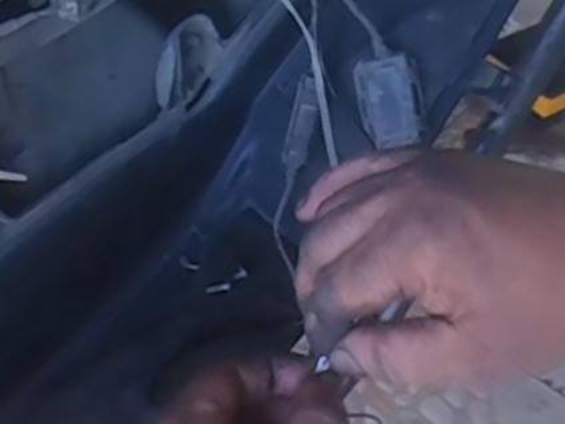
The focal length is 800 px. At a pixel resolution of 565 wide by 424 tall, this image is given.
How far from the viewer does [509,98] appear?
519mm

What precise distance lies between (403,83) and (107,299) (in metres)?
0.238

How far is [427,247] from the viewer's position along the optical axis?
10.74 inches

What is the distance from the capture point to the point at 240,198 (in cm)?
59.1

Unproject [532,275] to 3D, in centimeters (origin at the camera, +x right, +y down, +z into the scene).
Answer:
(8.5, 2.2, 27.3)

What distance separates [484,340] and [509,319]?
12 mm

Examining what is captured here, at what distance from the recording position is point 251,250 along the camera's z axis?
0.562m

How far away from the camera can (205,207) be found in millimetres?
581

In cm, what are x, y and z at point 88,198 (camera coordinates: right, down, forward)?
(-10.8, -0.8, 44.1)

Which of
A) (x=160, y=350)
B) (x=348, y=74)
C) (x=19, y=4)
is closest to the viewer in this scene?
(x=19, y=4)

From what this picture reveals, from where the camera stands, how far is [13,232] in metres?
0.388

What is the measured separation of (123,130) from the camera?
484 mm

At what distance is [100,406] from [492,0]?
0.358m

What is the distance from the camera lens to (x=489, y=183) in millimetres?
295

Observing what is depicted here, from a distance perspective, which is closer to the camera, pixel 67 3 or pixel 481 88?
pixel 67 3

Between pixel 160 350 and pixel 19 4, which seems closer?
pixel 19 4

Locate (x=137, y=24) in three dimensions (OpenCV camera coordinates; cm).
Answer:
(-9.1, -11.7, 49.7)

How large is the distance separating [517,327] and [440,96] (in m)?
0.283

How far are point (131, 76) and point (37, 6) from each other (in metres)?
0.093

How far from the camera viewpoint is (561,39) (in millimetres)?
513

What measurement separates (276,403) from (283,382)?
0.010 m

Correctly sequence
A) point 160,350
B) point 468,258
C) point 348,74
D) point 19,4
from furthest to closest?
point 348,74 → point 160,350 → point 19,4 → point 468,258
